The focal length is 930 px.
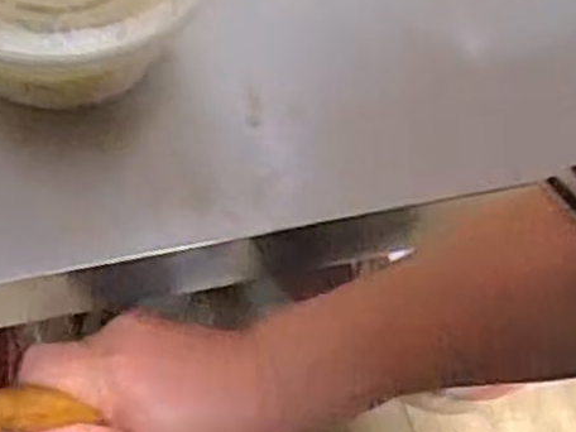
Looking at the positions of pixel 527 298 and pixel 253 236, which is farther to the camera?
pixel 253 236

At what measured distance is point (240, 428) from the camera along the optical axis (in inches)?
16.24

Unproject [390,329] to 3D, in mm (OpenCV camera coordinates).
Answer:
(43, 48, 410)

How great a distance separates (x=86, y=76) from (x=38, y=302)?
0.381 ft

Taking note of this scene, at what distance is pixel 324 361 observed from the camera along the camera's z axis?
414mm

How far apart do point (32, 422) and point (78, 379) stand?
0.086ft

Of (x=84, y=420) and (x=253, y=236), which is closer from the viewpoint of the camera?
(x=84, y=420)

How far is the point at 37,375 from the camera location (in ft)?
1.307

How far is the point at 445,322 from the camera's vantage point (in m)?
0.406

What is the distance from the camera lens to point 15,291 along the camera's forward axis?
440mm

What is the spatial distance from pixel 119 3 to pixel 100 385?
0.605 ft

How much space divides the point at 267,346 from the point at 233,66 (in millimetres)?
184

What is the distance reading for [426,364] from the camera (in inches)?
16.44

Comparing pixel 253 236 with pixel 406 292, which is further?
pixel 253 236

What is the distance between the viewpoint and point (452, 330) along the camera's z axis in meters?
0.408

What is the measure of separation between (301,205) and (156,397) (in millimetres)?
127

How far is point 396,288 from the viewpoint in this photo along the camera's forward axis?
16.37 inches

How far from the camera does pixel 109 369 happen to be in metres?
0.398

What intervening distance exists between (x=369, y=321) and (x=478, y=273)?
0.050 metres

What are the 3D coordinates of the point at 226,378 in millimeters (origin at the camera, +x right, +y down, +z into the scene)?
(-27, 70, 410)

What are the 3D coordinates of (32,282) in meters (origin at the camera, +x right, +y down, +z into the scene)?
(-0.123, 0.032, 0.438)
